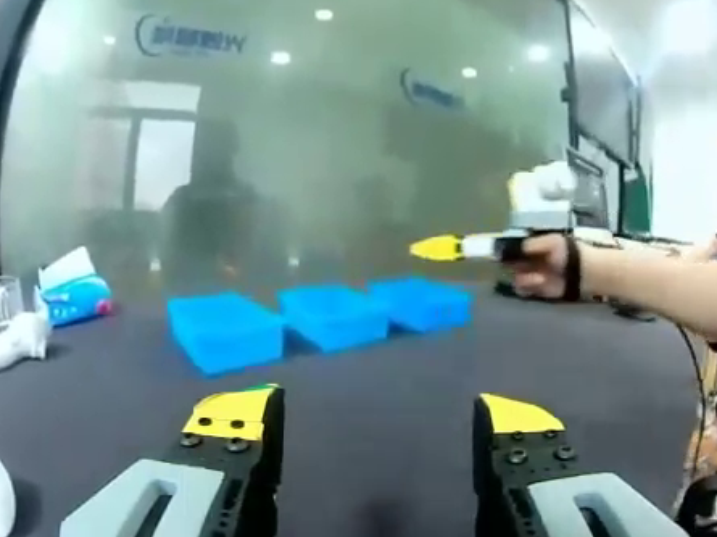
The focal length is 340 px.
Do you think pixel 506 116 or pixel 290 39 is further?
pixel 506 116

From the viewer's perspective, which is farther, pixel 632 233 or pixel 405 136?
pixel 632 233

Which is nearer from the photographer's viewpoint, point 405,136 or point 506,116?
point 405,136

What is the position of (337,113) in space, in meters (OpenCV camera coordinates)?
(-0.051, -0.342, 0.705)

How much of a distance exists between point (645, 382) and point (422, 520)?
0.338m

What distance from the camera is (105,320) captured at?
504mm

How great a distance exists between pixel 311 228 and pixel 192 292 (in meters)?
0.282

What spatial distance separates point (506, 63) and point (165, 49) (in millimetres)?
1065

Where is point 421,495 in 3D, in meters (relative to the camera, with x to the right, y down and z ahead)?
(0.040, 0.159, 0.197)

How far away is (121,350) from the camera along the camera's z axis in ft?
1.343

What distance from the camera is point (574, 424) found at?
25.5 centimetres

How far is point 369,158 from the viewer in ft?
2.500

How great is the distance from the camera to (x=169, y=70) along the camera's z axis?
1.671 feet

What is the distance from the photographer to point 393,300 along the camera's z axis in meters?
0.589

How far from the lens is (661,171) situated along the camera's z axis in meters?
1.590

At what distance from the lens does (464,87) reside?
88.1 centimetres

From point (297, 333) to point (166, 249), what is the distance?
300 millimetres
